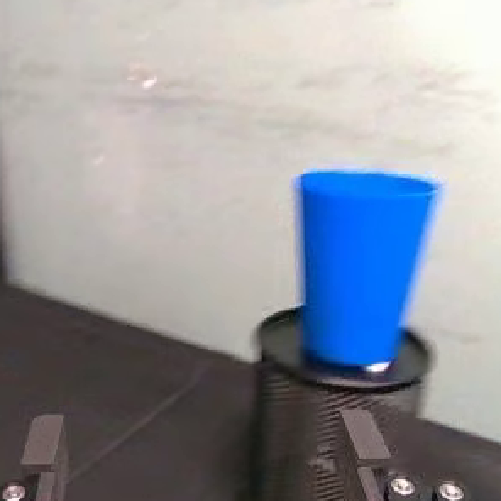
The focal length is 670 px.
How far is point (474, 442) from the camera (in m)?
0.411
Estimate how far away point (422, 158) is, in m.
0.666
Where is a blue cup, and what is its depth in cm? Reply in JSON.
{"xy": [363, 219], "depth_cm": 28.0}
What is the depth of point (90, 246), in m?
0.980
